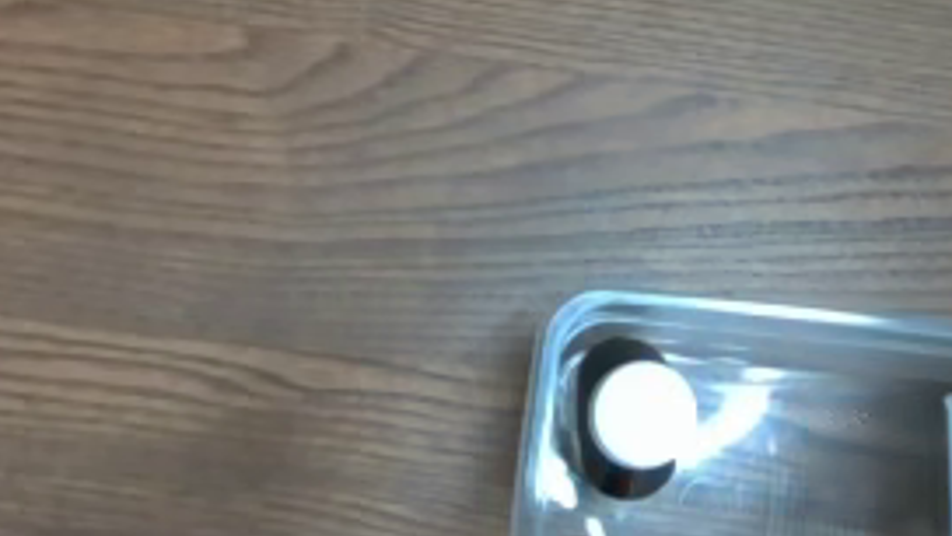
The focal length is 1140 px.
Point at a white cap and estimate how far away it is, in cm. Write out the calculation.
Position in the image: (642, 411)
Edge pixels: (589, 415), (694, 415)
Apparent size = 694 - 589 = 105 px
Actual size ≈ 2.9 cm
Depth = focal length · actual size / apparent size = 1140 · 2.9 / 105 = 31.5 cm
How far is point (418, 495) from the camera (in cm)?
42.3
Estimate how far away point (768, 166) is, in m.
0.46
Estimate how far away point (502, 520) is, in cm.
42.5
